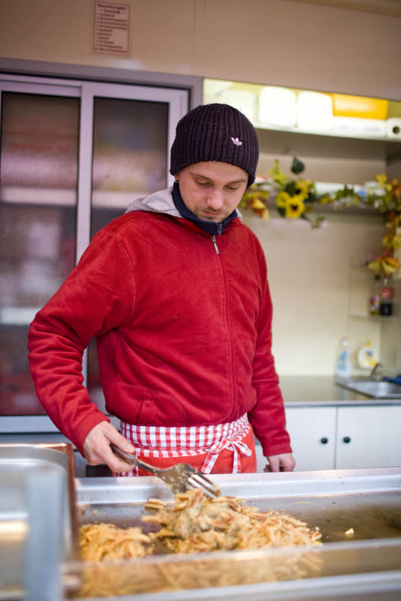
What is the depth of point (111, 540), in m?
0.836
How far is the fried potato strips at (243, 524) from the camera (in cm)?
88.6
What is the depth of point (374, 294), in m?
3.260
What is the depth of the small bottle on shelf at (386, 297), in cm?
318.8
